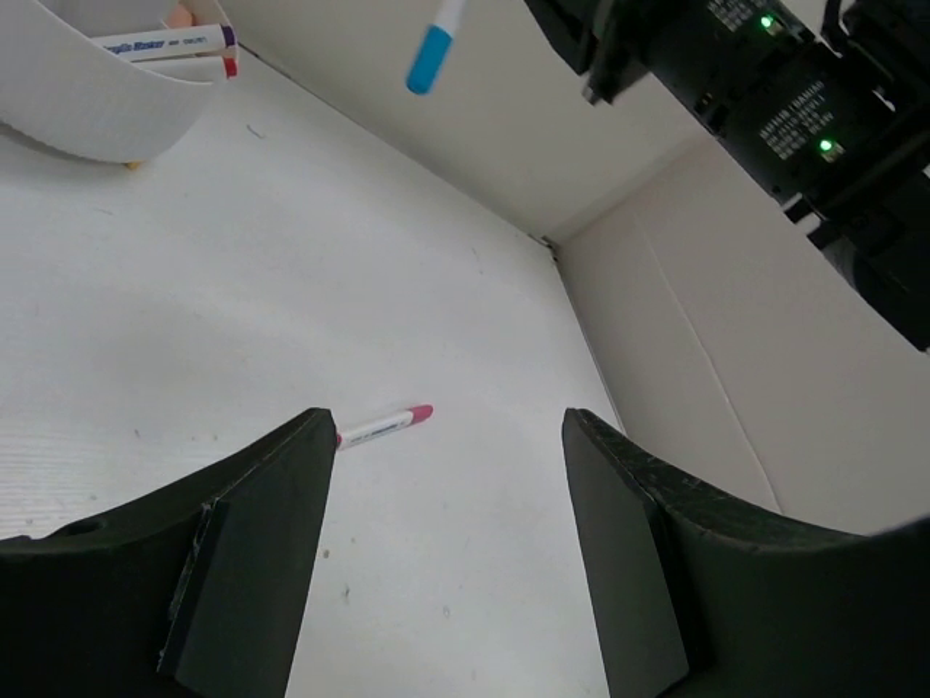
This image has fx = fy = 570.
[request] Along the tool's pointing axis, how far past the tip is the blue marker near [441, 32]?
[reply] 20.2 centimetres
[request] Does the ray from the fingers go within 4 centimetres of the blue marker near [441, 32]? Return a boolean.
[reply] True
